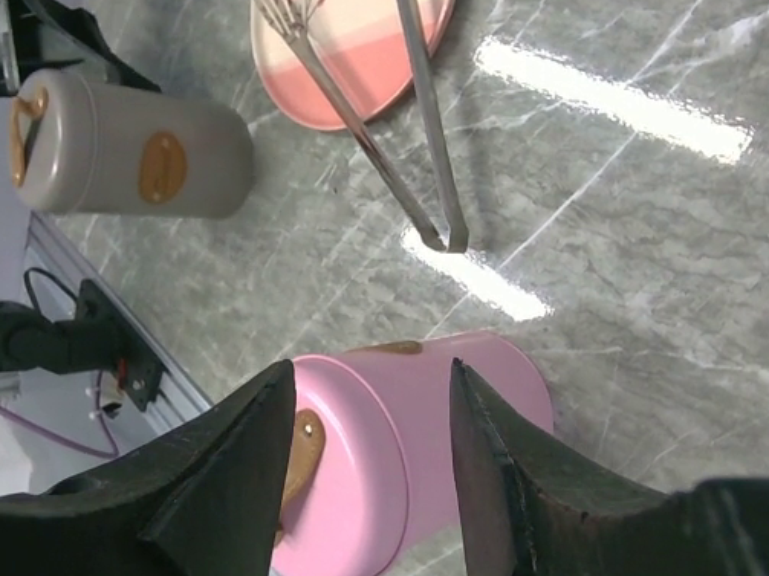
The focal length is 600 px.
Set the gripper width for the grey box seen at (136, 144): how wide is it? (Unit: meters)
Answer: Around 0.095 meters across.
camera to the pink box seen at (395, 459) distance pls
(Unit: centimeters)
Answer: The depth is 25.1 centimeters.
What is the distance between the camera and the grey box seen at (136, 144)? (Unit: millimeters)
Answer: 455 millimeters or so.
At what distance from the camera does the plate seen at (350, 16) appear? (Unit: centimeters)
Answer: Somewhere near 44.0 centimeters.
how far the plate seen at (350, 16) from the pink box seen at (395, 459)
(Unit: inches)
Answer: My estimate is 13.2 inches.
